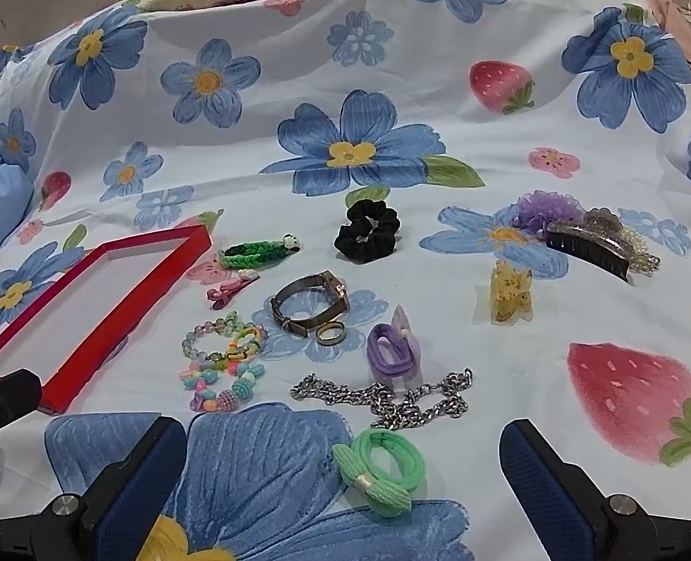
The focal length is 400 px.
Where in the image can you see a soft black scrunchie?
[366, 230]

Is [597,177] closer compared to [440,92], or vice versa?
[597,177]

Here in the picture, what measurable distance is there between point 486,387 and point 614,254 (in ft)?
0.614

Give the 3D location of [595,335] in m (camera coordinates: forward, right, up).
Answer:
(0.240, 0.176, -0.036)

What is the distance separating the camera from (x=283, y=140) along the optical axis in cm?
64.4

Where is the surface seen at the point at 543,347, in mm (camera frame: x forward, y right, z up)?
(239, 131, -42)

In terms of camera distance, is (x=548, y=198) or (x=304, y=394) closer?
(x=304, y=394)

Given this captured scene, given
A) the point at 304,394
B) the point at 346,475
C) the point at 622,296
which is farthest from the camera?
the point at 622,296

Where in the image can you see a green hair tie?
[384, 470]

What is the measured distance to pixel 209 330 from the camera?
0.318 metres

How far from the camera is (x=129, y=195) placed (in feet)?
2.031

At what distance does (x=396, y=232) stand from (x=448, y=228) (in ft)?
0.177

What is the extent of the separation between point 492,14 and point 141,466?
2.461ft

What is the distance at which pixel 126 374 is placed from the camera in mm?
282

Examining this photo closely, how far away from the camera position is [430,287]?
316 mm

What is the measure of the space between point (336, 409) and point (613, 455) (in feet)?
0.536

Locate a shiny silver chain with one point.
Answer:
[387, 398]

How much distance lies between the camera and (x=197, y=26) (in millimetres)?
576

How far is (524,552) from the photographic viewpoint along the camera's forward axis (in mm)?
133

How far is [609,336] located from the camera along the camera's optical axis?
236 millimetres
